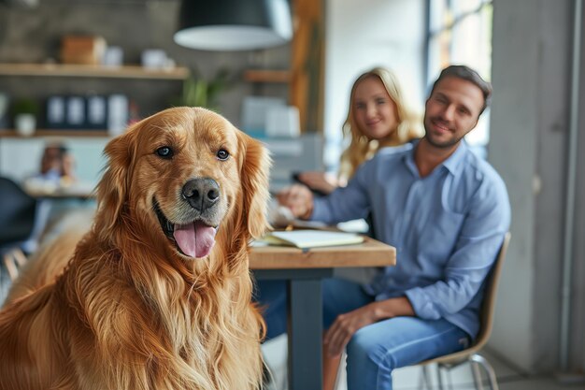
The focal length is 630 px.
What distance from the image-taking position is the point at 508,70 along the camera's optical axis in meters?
3.08

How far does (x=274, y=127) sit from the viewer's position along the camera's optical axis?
5.32m

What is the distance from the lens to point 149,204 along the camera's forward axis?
4.16 feet

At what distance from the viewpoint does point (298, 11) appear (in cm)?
767

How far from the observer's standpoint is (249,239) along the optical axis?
1.38 meters

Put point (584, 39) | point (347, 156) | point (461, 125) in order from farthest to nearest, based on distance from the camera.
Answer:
1. point (584, 39)
2. point (347, 156)
3. point (461, 125)

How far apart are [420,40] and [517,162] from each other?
3.48 meters

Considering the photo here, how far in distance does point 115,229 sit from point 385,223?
0.81 m

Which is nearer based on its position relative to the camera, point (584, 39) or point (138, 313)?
point (138, 313)

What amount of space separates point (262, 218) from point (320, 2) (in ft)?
19.0

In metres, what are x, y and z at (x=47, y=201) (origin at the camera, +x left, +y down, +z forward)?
(2.23, 0.06, 5.73)

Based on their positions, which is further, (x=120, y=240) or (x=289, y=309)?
(x=289, y=309)

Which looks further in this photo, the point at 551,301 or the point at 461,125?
the point at 551,301

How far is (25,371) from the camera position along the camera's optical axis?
4.36ft

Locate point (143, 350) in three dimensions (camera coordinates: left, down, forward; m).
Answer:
(0.29, 0.30, 1.22)

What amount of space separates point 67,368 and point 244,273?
396 millimetres

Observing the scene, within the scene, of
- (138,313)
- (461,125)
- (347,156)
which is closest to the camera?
(138,313)

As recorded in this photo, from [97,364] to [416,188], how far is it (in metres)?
0.96

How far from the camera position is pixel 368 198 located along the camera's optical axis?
1.95 m

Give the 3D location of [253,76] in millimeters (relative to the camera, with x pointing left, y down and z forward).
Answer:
(459, -1403, 7461)

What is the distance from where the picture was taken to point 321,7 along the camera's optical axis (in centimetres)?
671

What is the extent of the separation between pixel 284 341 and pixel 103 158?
8.03 feet

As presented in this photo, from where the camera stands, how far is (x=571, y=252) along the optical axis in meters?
2.85
